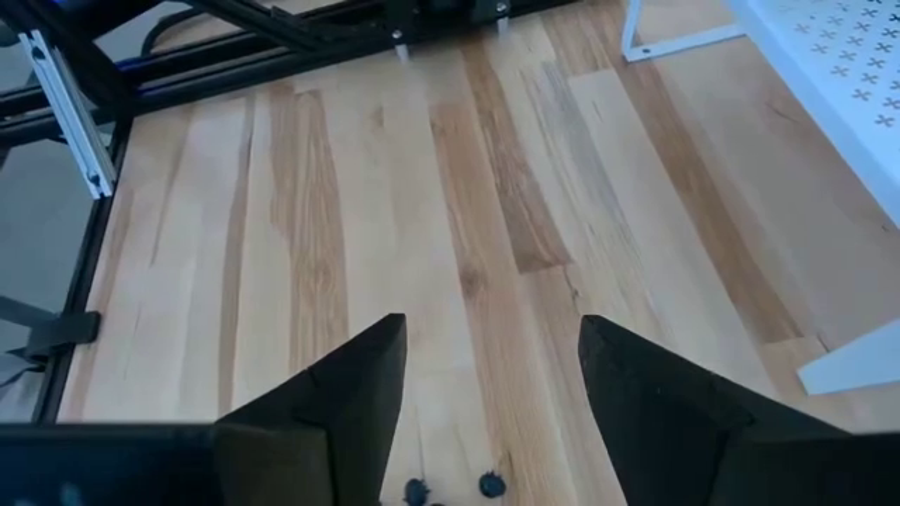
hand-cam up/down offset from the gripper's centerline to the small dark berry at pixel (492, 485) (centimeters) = 16.3 down
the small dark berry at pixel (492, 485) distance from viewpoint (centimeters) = 26.3
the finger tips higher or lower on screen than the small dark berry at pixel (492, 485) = higher
